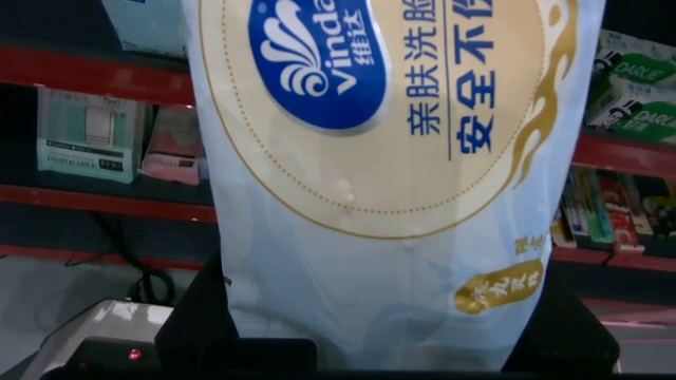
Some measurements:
### What's the z-distance of the spot at (161, 58) from the camera, in cm? Digits only.
34.3

### How far away does the spot at (125, 325) sit from the point where this was shot, in cm? Digits only.
84.6

### Is the spot at (623, 24) in excess of 20 cm from the lens? True or false?
True.

### how much farther is the spot at (114, 84) compared to the spot at (154, 32)
(in cm) Digits only.
4.7

### How far away does the spot at (21, 274) sit from the point where this was shot, in cm? Digits only.
104.6

### What's the z-distance of the spot at (136, 266) from the camera, in cm? Digits only.
104.6

